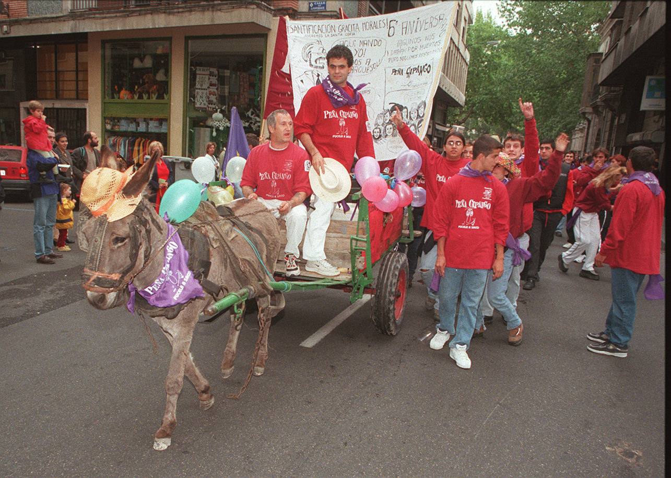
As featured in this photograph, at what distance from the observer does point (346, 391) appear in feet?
13.2

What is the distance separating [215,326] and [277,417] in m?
2.07

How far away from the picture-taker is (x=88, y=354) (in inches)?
177

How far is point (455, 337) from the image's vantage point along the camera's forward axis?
4.76 meters

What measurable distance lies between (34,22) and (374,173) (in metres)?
18.8

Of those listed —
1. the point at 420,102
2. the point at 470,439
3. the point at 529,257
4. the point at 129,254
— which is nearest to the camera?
the point at 129,254

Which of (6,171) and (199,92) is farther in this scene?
(199,92)

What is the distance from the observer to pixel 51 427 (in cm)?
331

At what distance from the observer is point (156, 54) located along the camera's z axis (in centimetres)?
1673

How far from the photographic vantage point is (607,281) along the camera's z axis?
8.85 m

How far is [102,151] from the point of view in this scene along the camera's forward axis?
2.82 meters

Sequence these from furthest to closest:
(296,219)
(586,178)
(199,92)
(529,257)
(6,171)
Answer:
(199,92) → (6,171) → (586,178) → (529,257) → (296,219)

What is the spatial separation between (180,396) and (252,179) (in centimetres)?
210

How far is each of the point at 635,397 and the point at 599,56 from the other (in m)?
29.0

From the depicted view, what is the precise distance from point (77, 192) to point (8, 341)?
592 centimetres

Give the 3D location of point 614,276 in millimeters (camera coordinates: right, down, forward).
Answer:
(3054, 412, 5047)

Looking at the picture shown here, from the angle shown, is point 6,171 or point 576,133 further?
point 576,133

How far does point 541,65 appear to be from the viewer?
1266 cm

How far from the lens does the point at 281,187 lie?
4523mm

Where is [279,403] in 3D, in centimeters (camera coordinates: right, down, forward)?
(-46, 135, 378)

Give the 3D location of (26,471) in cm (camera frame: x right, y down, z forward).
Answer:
(-191, 144, 285)

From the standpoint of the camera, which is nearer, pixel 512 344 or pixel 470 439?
pixel 470 439

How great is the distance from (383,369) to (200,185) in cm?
249
